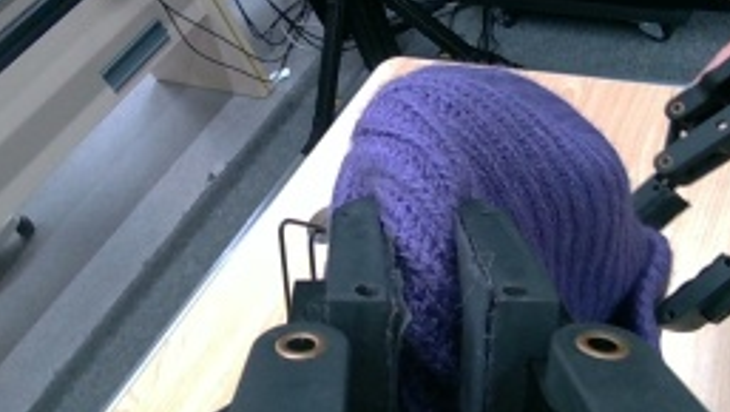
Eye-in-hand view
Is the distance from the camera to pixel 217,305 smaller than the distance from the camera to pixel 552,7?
Yep
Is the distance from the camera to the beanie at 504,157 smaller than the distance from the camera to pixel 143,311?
Yep
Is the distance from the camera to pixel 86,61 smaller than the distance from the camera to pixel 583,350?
Nope
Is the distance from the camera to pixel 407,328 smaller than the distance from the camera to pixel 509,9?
Yep
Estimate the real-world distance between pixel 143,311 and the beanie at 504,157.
1473 mm
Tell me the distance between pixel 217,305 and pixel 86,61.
1042 mm
